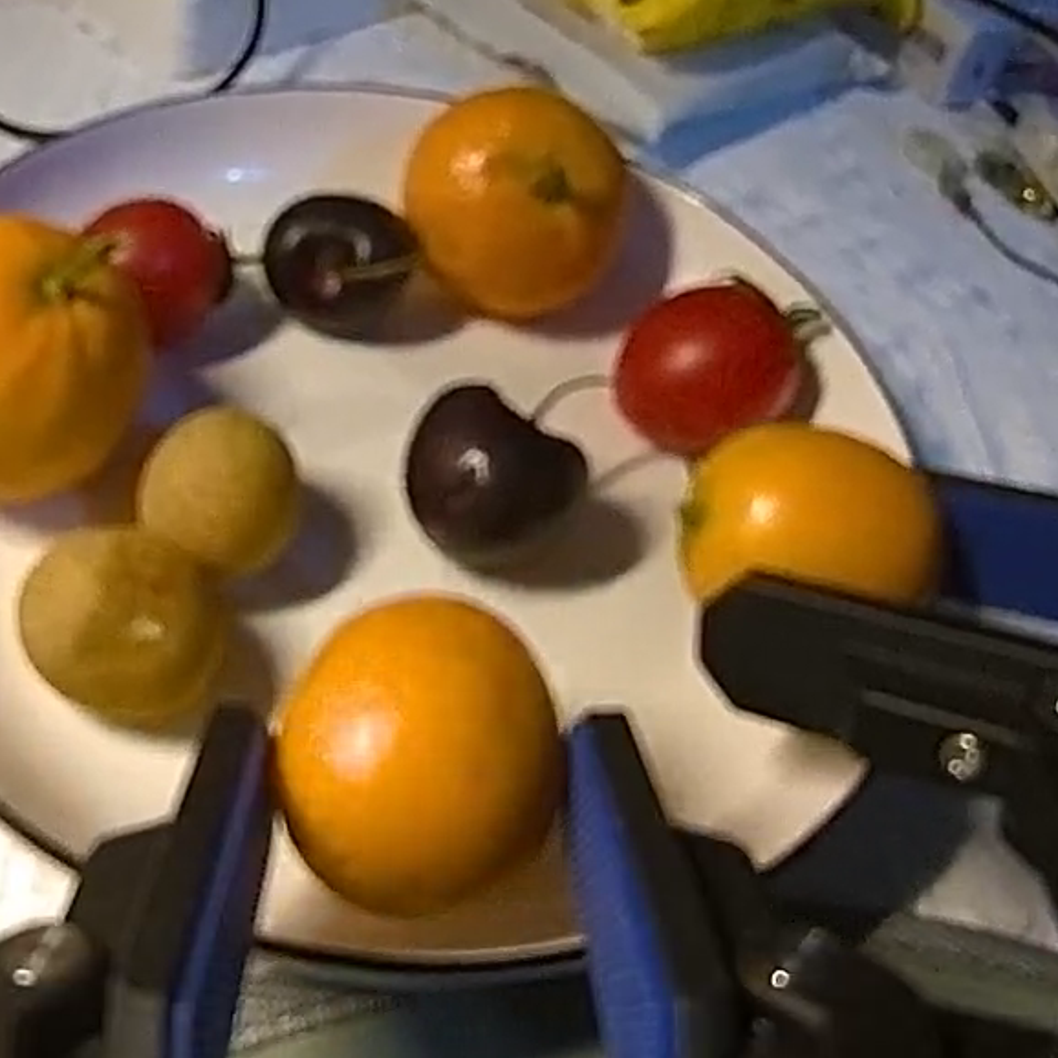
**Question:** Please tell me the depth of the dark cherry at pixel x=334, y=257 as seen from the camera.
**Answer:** The depth is 19.7 cm.

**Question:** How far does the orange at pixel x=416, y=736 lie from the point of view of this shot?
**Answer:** It's about 10.9 cm away.

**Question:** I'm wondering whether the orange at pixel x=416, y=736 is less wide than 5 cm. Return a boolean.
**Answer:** true

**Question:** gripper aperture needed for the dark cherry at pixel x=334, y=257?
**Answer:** That'd be about 2.7 cm.

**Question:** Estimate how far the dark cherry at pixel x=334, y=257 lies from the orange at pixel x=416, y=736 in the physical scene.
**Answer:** My estimate is 11.0 cm.

